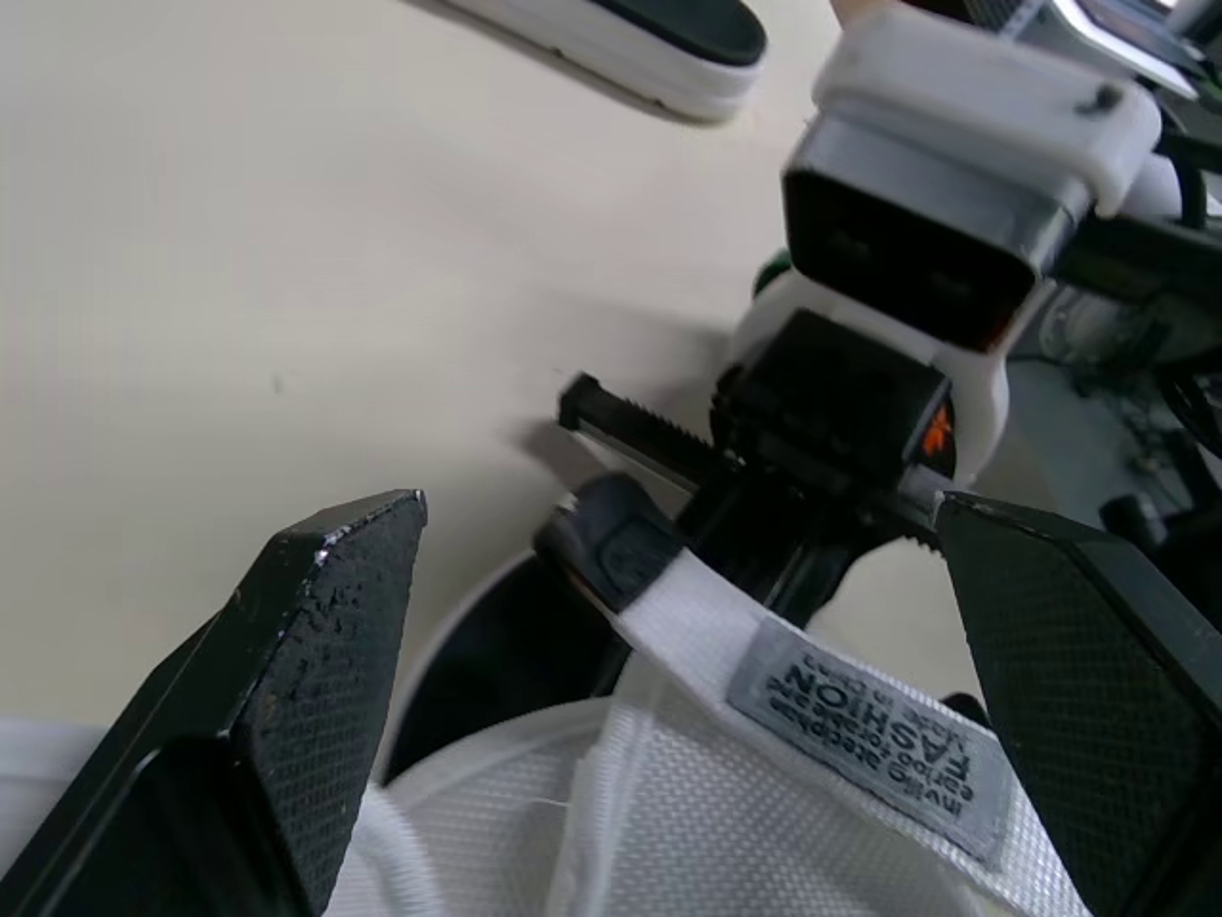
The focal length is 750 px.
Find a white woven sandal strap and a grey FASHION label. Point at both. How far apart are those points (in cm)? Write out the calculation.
White woven sandal strap: pixel (690, 631), depth ≈ 11.4 cm
Grey FASHION label: pixel (863, 736), depth ≈ 10.6 cm
Gap across the image ≈ 2.7 cm
Depth gap = 11.4 − 10.6 = 0.8 cm
Straight-line distance = √(gap across the image² + depth gap²) = √(2.7² + 0.8²) = 2.8 cm
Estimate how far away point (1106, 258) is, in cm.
12.4
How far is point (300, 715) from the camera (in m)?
0.07
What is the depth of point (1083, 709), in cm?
7.0
